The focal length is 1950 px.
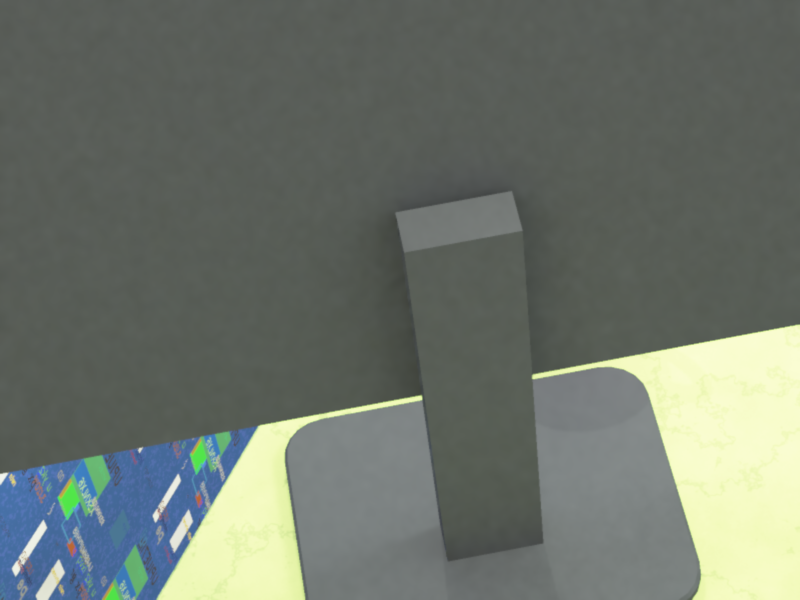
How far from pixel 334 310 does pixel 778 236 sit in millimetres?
223

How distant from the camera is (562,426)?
1146 millimetres

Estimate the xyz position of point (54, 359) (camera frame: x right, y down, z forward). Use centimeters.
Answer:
(-16.8, 2.9, 94.6)

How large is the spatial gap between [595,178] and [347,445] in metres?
0.307

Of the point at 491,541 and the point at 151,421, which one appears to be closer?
the point at 151,421

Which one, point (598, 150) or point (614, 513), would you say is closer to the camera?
point (598, 150)

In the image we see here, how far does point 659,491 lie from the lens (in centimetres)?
111.1

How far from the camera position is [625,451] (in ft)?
3.709

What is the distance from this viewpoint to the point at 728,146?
90.6 centimetres

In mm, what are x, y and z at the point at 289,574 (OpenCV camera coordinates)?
(-63, 157, 1111)

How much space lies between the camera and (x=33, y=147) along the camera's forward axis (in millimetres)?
835

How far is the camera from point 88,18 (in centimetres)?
78.5

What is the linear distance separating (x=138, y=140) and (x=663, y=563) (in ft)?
1.358

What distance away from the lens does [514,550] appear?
3.594 feet

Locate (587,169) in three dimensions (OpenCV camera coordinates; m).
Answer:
(0.087, -0.061, 0.902)

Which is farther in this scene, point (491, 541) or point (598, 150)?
point (491, 541)

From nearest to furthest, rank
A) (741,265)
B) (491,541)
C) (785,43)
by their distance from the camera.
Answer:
(785,43)
(741,265)
(491,541)

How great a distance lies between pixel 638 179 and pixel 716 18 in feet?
0.329

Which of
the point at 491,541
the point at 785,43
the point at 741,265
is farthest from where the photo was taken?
the point at 491,541

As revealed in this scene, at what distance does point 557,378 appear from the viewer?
1168 millimetres

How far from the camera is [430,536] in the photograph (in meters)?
1.106

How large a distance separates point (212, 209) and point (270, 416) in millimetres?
163

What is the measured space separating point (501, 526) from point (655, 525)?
0.297 feet
